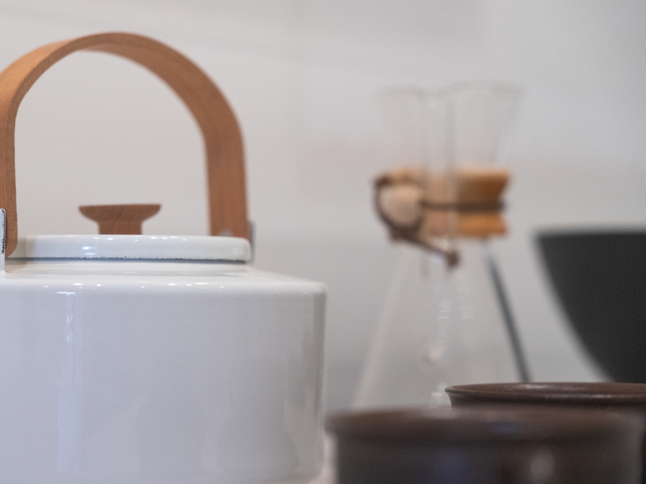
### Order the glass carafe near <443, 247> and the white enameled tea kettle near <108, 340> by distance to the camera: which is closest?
The white enameled tea kettle.

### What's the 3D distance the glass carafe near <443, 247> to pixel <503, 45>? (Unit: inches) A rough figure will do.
I get 14 in.

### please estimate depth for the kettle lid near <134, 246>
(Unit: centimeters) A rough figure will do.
58 cm, roughly.

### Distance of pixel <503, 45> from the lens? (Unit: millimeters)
I'd say 1118 mm.

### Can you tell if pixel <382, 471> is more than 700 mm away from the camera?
No.

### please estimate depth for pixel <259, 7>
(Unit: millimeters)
Its depth is about 925 mm.

